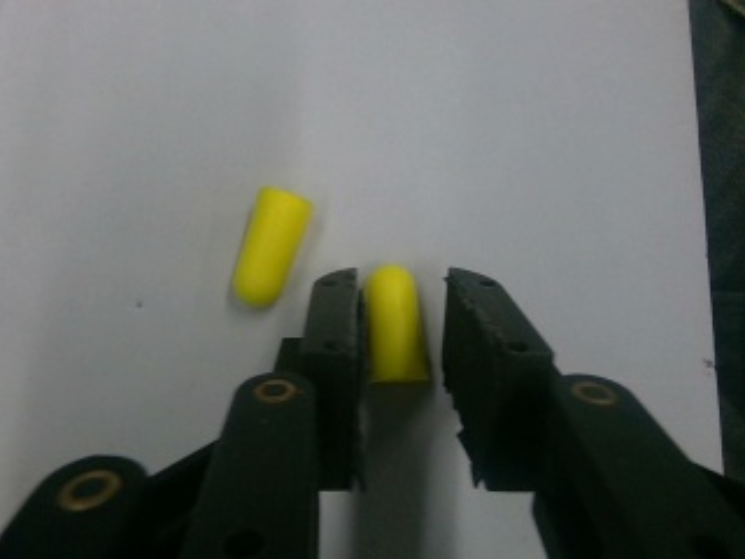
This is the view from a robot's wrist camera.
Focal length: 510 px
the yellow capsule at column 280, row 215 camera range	10.8 centimetres
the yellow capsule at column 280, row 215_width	1.1 centimetres
